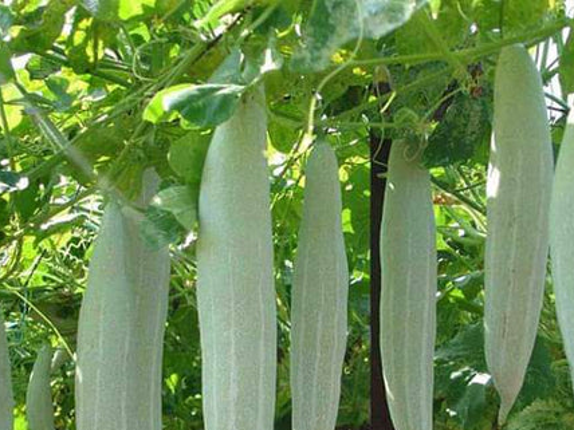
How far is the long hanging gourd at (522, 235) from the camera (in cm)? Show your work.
Edge pixels: (529, 54), (501, 425)
Real span ≈ 25.0 cm
Apparent span = √((529 − 501)² + (425 − 54)²) = 372 px
Focal length ≈ 1150 px
Distance = focal length × real span / apparent span = 1150 × 25.0 / 372 = 77.3 cm
